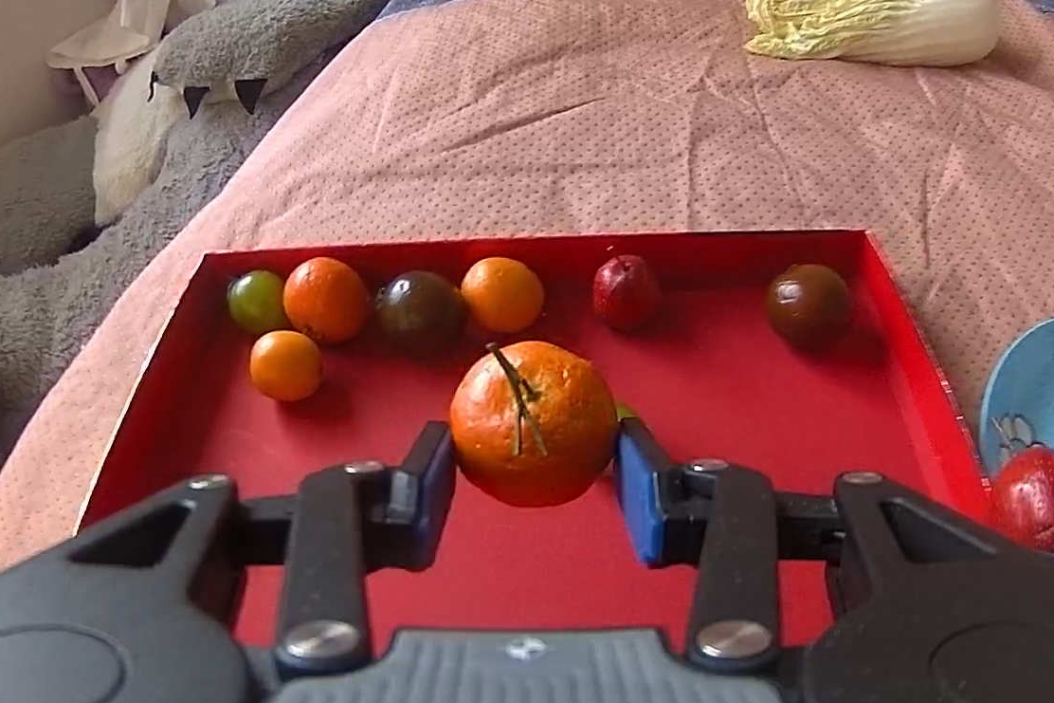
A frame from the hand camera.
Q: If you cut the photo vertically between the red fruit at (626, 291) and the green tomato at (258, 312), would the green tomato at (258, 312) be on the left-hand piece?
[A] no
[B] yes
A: [B] yes
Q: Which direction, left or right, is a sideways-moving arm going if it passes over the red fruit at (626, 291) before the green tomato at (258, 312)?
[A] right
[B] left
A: [B] left
